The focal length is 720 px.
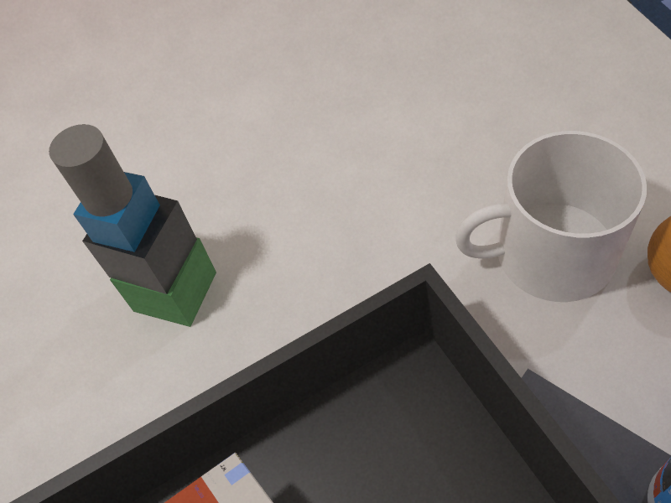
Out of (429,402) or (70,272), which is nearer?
(429,402)

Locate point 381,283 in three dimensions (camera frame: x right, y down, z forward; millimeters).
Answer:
(36, 25, 566)

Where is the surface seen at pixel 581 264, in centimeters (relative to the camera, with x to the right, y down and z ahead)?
(16.9, 0.9, 49.4)

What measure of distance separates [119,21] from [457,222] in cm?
43.9

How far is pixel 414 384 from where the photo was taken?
20.21 inches

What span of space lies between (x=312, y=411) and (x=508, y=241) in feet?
0.61

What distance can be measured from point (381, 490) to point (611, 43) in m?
0.47

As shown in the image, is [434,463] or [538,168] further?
[538,168]

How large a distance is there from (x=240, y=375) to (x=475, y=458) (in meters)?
0.17

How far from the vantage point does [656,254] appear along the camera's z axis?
0.51 m

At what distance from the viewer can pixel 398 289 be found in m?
0.47

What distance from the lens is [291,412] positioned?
512mm

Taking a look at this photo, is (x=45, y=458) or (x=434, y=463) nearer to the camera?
(x=434, y=463)

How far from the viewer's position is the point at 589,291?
0.53m

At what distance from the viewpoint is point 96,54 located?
0.75 m

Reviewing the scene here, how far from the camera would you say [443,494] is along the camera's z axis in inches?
18.55

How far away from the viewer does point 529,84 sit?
66.0 centimetres
